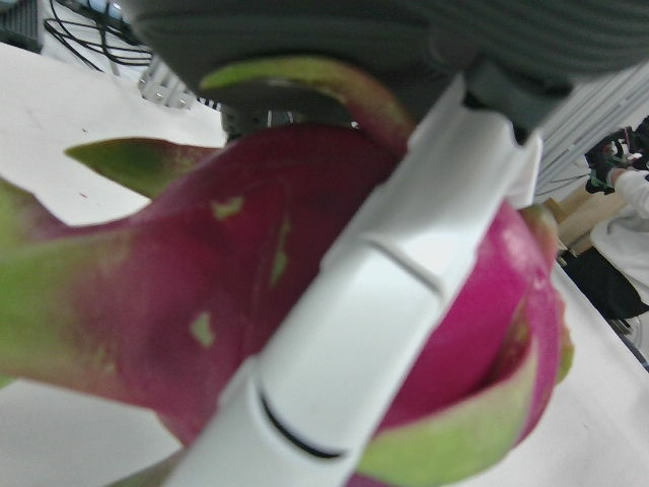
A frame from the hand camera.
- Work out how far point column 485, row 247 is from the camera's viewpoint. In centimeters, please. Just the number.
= 8.5
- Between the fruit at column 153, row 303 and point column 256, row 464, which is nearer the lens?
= point column 256, row 464
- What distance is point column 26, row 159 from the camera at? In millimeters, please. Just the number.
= 392
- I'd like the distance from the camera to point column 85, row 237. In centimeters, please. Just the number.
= 9.7
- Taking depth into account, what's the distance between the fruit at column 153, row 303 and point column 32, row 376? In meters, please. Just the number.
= 0.032
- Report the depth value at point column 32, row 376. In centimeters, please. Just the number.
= 9.6
